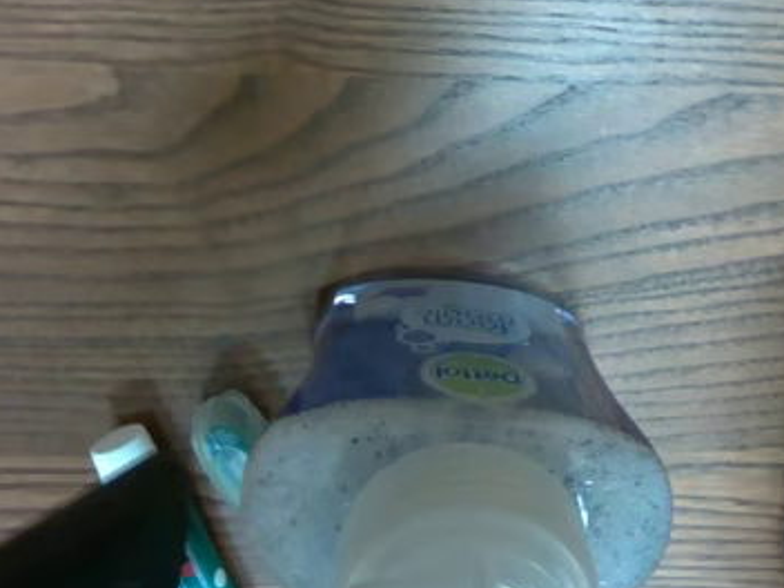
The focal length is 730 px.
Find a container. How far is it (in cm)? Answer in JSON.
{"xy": [455, 506], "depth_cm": 11.2}
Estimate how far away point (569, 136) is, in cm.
21.9
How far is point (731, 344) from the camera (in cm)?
23.7
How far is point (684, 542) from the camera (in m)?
0.252
